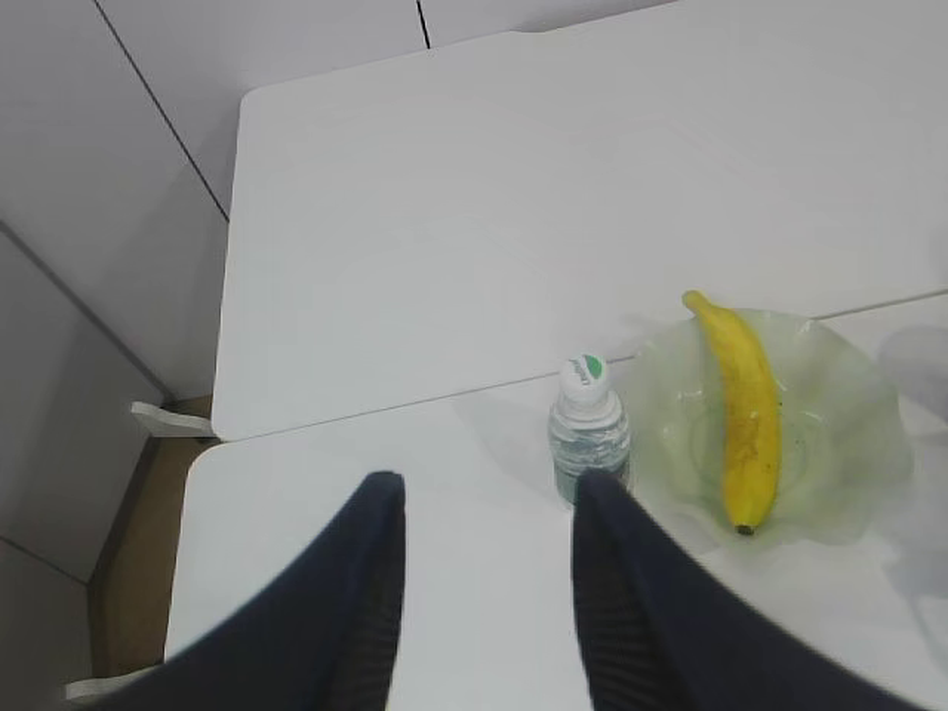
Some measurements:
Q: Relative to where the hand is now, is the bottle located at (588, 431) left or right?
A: Right!
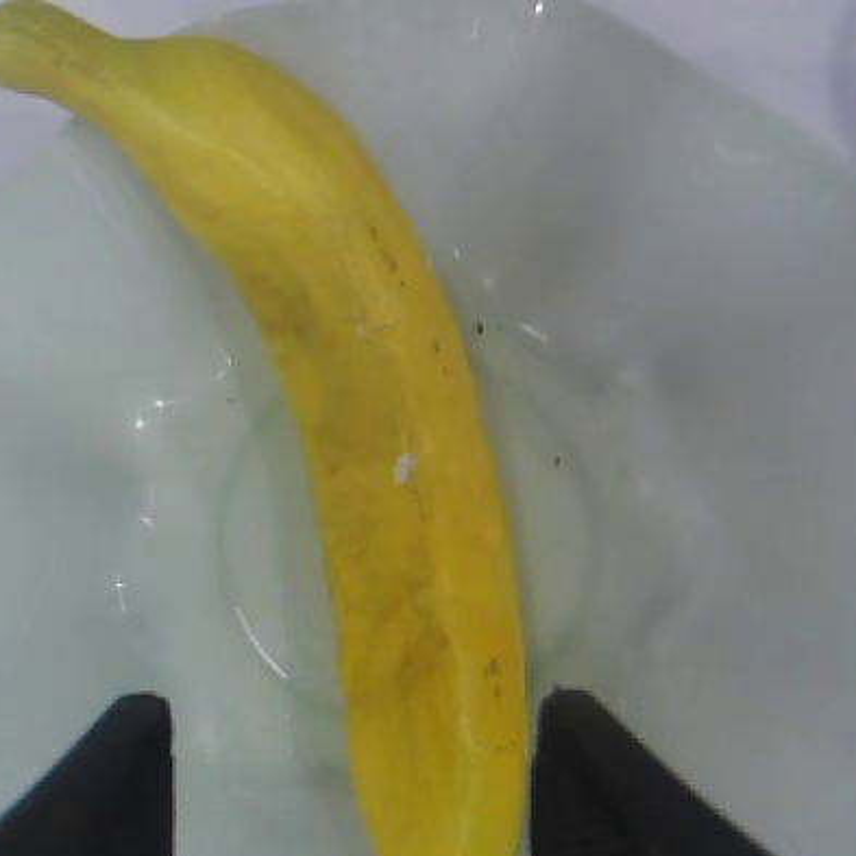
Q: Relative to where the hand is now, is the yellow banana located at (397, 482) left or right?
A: Right!
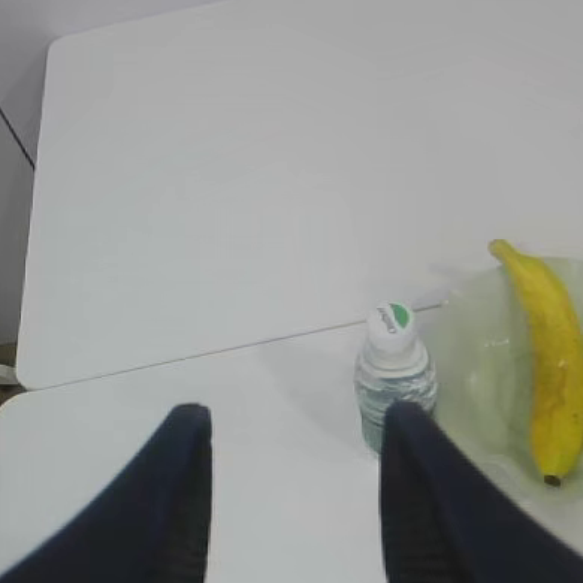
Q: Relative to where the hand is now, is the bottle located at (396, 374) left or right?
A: Right!
